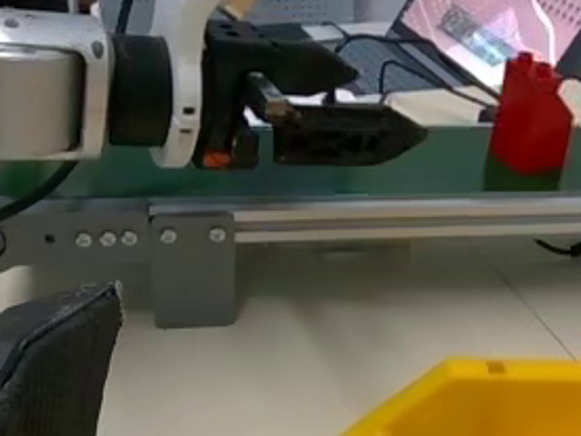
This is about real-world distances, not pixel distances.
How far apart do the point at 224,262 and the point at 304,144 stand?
8.9 cm

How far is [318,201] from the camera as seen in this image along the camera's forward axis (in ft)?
1.37

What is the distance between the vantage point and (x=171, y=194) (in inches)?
16.35

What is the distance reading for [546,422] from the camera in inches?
12.35

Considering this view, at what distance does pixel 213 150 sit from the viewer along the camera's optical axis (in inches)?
14.41

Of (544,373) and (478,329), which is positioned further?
(478,329)

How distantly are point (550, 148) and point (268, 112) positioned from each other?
0.628 feet

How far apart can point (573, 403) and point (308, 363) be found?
14.9 cm

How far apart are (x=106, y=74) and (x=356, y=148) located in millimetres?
113

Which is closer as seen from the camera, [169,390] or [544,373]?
[544,373]

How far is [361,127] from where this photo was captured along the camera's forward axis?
365 mm

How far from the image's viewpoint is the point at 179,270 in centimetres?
42.0

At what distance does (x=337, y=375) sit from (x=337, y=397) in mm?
15

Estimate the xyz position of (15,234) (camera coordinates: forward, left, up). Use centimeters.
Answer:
(39.7, 12.9, -0.8)

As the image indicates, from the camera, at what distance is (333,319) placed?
1.484 ft

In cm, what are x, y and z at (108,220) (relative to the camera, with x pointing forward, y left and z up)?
(40.1, 8.6, -0.1)

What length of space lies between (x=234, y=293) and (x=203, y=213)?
7.4 cm

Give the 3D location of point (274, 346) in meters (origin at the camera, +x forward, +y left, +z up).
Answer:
(0.431, 0.008, -0.067)

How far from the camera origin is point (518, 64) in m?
0.45

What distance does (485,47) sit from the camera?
46.89 inches
